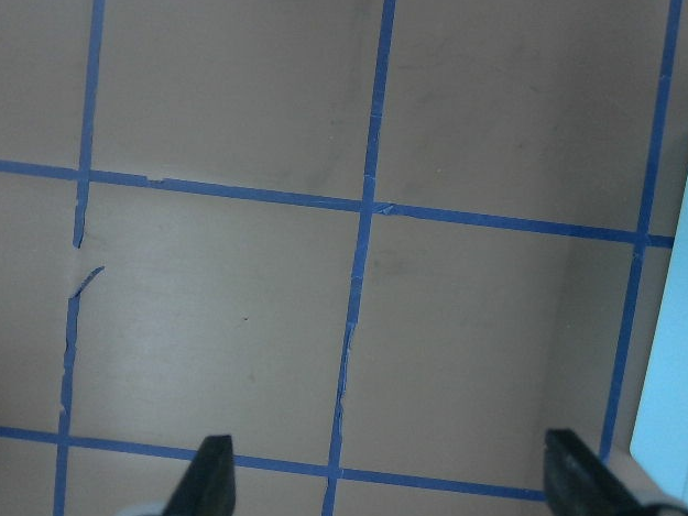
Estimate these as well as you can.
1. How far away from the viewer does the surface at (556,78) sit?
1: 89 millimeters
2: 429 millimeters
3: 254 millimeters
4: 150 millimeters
2
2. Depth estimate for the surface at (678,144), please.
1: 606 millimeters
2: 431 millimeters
2
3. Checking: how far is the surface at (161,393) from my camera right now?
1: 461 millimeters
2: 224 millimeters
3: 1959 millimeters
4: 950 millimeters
1
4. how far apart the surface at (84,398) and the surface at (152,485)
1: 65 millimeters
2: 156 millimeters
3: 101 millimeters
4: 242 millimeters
3
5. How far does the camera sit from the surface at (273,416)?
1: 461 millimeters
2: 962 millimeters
1
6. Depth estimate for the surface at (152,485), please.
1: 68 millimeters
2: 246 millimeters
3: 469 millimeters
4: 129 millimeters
3
